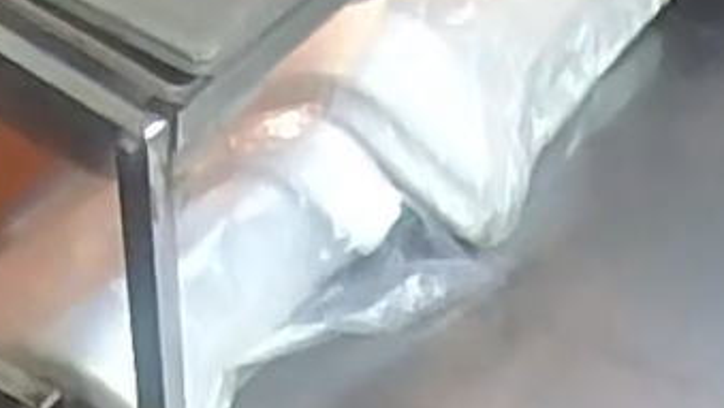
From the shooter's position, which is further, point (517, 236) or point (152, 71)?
point (517, 236)

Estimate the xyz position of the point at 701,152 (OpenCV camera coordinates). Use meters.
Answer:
(0.200, -0.031, 0.884)

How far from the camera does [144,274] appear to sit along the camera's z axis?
546 millimetres

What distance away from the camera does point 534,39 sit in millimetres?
846

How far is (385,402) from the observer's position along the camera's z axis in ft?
2.40

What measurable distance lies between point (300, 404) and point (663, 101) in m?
0.33

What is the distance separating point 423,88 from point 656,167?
0.536ft

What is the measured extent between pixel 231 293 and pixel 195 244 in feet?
0.10

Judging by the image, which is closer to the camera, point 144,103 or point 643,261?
point 144,103

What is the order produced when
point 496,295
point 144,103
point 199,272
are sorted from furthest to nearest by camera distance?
point 496,295
point 199,272
point 144,103

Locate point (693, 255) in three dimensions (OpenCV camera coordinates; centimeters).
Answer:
(17.9, 2.7, 81.8)

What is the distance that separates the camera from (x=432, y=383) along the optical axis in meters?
0.74

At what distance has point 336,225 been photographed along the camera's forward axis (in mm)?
766

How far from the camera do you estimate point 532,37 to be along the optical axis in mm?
844

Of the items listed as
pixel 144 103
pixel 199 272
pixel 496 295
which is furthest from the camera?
pixel 496 295

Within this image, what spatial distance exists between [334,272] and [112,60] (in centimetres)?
24.2

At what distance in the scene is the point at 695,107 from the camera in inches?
35.98

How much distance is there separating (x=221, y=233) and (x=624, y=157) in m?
0.29

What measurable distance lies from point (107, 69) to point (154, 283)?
86 mm

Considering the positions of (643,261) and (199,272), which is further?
(643,261)

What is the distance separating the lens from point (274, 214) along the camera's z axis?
73.4cm

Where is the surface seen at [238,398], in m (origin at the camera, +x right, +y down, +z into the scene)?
(-0.061, 0.095, 0.709)

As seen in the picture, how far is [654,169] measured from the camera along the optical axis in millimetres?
877
